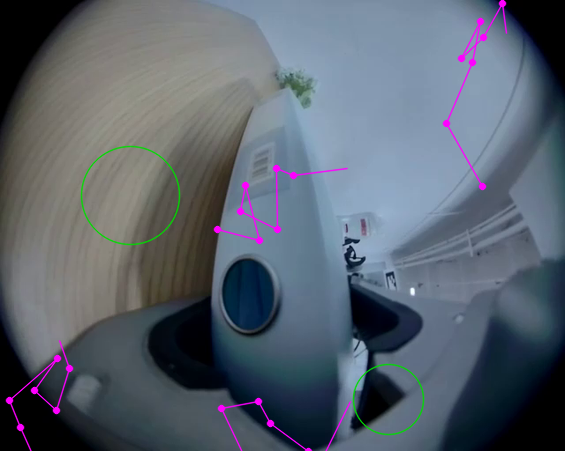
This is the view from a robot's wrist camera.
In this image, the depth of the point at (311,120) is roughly 532 millimetres.
